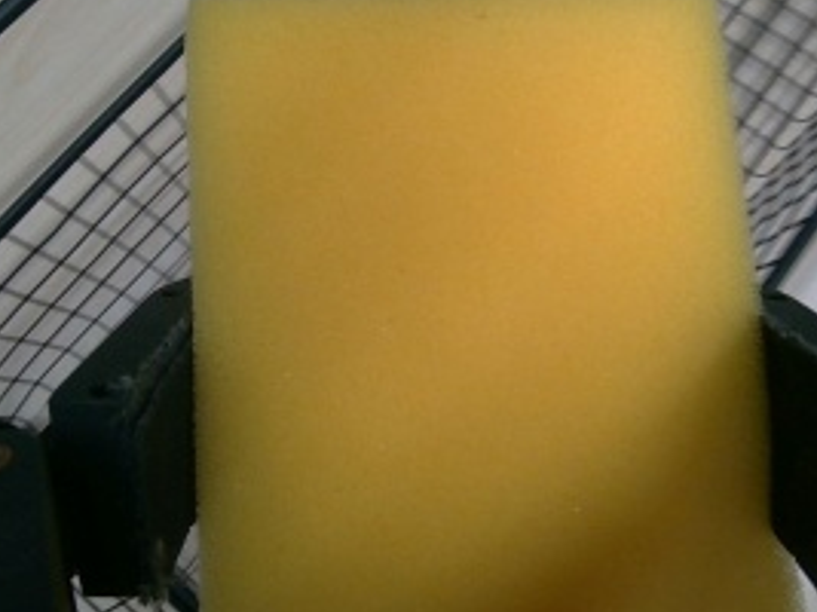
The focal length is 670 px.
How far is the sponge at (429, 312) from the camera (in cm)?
8.2
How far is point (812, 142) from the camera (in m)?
0.21
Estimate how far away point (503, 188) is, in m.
0.08
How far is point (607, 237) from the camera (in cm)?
8.0
